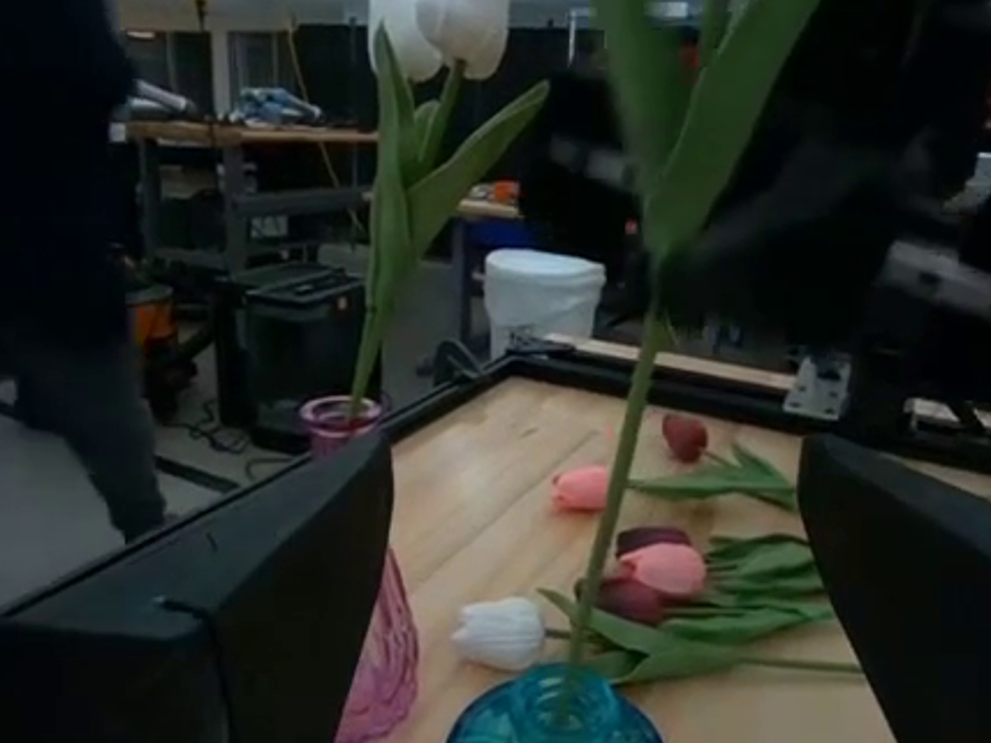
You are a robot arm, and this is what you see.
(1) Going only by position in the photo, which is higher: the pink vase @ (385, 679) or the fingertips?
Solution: the fingertips
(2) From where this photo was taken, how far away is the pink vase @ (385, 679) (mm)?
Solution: 337
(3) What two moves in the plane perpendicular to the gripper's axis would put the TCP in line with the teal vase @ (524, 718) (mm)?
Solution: left 15, down 145
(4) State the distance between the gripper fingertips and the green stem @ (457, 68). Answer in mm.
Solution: 177
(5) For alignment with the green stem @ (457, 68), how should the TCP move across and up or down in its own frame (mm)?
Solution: left 37, up 56
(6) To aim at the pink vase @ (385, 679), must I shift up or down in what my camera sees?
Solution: down
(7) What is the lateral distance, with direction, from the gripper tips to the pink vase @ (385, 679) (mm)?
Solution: left 79
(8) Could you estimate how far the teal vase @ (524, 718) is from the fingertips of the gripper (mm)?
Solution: 172
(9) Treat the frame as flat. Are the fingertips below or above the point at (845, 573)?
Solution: above
